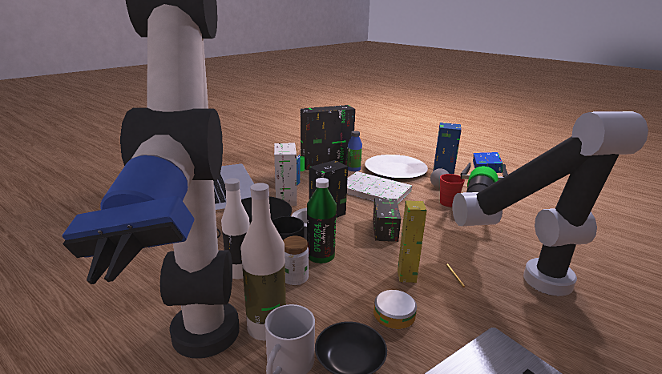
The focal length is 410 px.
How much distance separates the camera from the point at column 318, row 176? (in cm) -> 113 centimetres
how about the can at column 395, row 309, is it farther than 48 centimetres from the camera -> Yes
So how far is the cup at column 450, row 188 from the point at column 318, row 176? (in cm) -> 42 centimetres
